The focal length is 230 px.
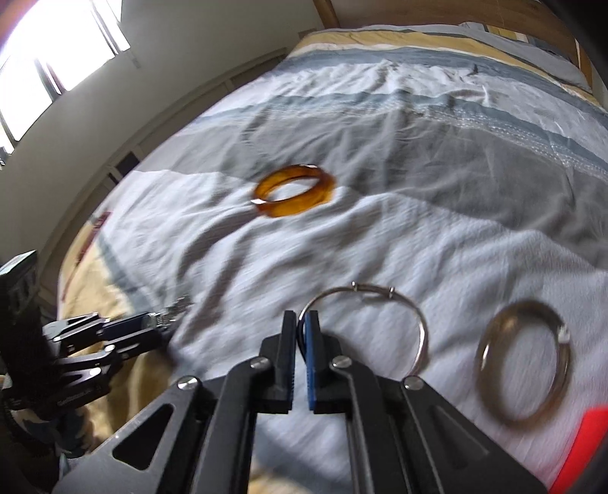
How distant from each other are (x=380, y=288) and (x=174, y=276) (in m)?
0.176

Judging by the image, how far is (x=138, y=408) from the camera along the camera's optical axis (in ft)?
0.392

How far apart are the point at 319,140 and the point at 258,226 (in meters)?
0.139

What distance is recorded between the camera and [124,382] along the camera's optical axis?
0.470ft

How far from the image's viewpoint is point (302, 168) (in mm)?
224

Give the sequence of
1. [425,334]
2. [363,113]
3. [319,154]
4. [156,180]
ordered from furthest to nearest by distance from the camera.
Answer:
[156,180] → [363,113] → [319,154] → [425,334]

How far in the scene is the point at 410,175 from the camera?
0.560 feet

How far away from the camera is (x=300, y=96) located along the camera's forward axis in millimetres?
397

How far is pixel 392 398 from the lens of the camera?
0.205ft

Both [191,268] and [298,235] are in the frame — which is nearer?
[298,235]

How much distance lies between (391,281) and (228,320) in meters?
0.110

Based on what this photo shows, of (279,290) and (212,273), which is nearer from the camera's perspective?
(279,290)

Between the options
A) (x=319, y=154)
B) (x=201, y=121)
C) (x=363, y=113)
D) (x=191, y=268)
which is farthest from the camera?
(x=201, y=121)

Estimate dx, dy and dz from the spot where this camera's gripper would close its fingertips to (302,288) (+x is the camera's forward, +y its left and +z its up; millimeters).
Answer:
(16, 0, 16)

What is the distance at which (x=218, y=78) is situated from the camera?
1.109 metres

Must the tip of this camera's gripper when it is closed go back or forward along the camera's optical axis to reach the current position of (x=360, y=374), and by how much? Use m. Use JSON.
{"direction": "back", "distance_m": 0.058}

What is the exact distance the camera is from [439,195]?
150 millimetres

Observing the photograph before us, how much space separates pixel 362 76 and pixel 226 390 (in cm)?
56.6

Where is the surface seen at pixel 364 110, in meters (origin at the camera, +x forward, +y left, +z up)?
(0.269, -0.089, 0.200)

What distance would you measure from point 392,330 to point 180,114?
1472 mm

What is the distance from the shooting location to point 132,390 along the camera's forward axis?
0.134m

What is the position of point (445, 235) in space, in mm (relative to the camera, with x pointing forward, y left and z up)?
(132, -95, 14)

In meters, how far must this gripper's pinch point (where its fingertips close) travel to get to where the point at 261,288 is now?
0.041

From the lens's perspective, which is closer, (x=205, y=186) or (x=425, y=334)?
(x=425, y=334)

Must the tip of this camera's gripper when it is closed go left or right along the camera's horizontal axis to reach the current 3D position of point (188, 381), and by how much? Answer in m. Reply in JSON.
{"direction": "left", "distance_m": 0.040}

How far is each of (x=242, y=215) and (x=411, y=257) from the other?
0.495 feet

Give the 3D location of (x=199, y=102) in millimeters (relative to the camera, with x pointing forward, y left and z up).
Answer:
(1094, 617, 934)
